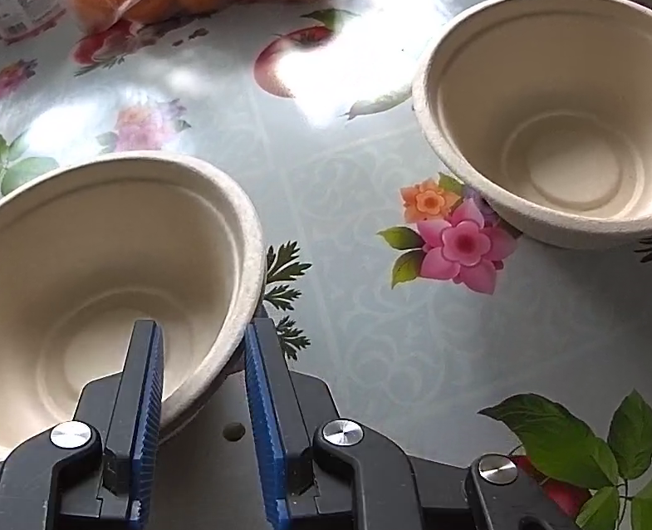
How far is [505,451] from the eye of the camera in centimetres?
15.3

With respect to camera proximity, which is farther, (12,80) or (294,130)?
(12,80)

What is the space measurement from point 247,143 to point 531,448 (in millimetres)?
185

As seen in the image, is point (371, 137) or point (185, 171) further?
point (371, 137)

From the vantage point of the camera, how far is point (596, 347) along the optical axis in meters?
0.165

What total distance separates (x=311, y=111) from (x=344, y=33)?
6.9 centimetres

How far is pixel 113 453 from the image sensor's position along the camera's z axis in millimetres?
74

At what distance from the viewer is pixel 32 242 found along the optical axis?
0.574 ft

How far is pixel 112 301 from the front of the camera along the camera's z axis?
0.187 m

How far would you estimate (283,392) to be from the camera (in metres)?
0.097

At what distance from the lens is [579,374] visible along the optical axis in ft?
0.531

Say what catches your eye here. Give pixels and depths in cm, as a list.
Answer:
- smaller bowl [581, 120]: 20.7 cm

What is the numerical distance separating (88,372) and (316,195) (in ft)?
0.388

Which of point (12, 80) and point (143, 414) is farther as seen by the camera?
point (12, 80)

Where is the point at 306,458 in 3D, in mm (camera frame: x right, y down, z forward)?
(-2, 33, 82)

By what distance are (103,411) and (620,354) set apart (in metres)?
0.167

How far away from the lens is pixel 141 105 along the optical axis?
274 mm

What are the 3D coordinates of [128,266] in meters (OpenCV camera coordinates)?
(-0.076, 0.001, 0.186)
